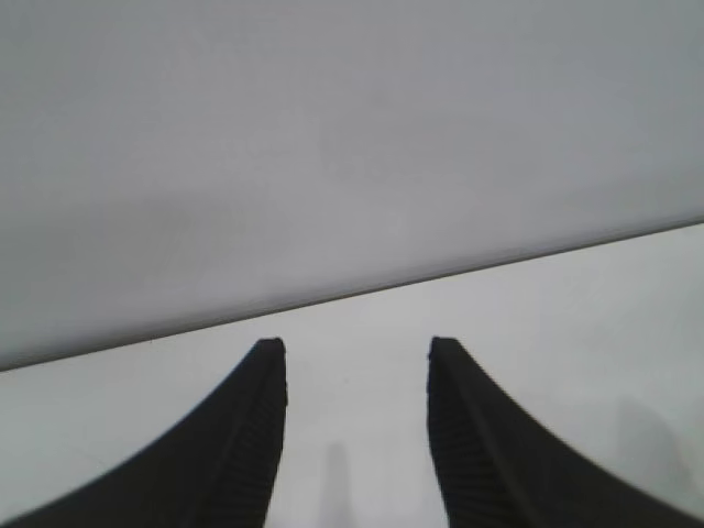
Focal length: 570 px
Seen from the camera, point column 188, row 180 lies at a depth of 9.1 inches.
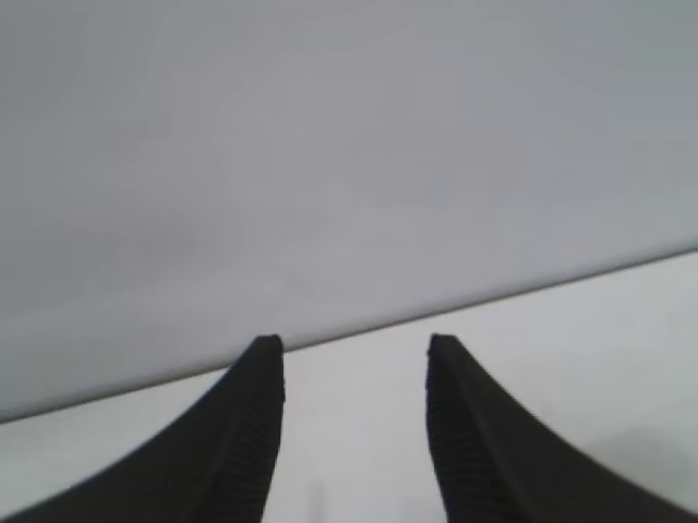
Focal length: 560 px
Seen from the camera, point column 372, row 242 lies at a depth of 13.3 inches.
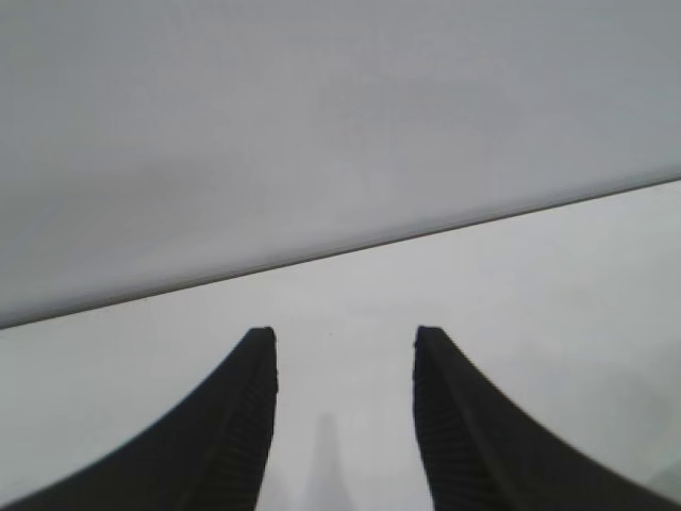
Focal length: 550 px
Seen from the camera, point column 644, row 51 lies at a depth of 10.6 inches.
